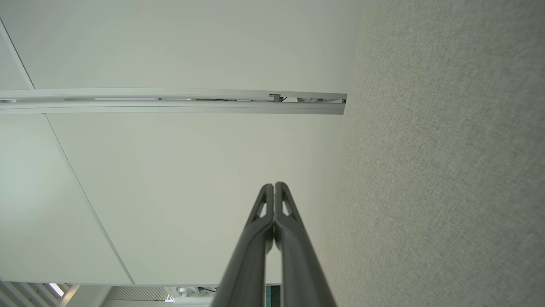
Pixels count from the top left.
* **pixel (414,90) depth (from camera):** 197 millimeters
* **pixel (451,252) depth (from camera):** 145 millimeters
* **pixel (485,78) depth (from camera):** 128 millimeters
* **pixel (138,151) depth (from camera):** 664 millimeters
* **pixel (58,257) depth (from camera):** 868 millimeters
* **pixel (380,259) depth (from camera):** 238 millimeters
